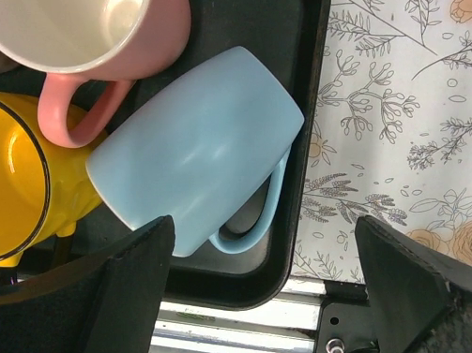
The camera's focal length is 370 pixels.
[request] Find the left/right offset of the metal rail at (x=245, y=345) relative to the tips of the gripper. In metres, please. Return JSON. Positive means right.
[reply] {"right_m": -0.016}
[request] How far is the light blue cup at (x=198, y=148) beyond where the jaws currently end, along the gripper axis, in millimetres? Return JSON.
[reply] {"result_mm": 47}
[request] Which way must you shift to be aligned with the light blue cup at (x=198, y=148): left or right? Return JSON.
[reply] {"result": "left"}
